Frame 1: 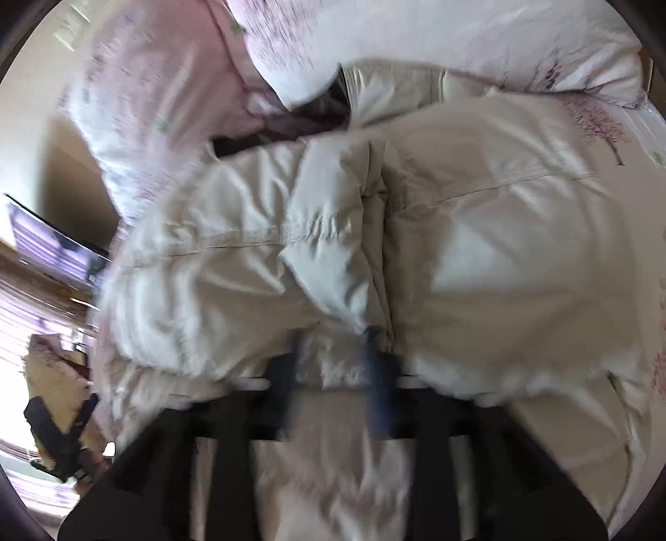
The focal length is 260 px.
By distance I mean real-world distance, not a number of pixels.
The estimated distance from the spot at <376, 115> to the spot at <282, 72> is 11.9 cm.
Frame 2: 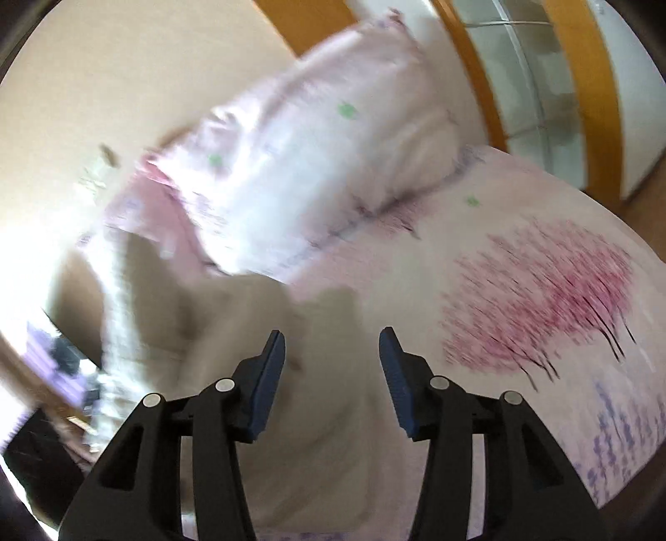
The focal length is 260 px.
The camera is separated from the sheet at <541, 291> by 18.7 cm.
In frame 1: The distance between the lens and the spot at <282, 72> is 20.8 cm.
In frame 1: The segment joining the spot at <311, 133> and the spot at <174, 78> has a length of 21.2 cm.
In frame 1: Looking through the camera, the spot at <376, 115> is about 19.1 cm away.
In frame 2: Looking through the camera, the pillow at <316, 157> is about 32.6 cm away.
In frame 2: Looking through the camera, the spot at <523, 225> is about 24.7 cm away.
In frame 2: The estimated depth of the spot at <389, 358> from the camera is 10.1 cm.
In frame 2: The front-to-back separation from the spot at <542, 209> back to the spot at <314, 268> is 16.0 cm.
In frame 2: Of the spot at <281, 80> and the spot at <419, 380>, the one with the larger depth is the spot at <281, 80>.
